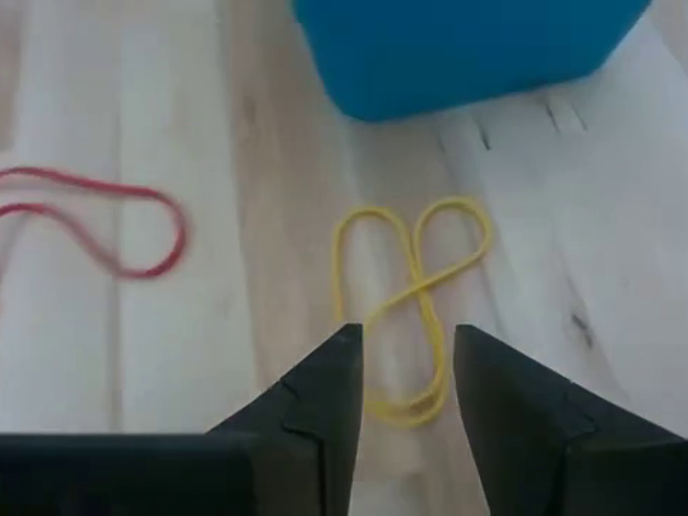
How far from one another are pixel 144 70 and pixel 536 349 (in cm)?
19.0

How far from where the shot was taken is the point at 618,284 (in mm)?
145

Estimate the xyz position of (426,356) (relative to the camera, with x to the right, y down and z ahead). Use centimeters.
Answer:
(2.6, 3.1, 14.4)

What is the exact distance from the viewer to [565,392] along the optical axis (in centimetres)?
7.0

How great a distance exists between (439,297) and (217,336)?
2.89 inches

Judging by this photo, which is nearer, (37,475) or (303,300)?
(37,475)

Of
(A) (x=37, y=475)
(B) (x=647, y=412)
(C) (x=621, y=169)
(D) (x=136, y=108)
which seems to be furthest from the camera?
(D) (x=136, y=108)

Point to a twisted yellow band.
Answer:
[410, 310]

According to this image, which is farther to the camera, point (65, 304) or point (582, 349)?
point (65, 304)

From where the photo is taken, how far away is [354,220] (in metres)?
0.16

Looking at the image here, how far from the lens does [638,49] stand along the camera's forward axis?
178 millimetres

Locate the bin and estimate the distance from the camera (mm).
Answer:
(463, 52), 150 mm

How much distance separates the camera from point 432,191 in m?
0.17

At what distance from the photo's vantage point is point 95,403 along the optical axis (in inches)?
5.94

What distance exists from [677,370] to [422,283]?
0.264 ft

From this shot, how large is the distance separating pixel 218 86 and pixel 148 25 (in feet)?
0.17

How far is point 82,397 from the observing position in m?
0.15

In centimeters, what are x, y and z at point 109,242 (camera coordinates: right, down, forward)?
(-8.4, -0.5, 17.2)

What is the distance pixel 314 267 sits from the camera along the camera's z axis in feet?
0.52
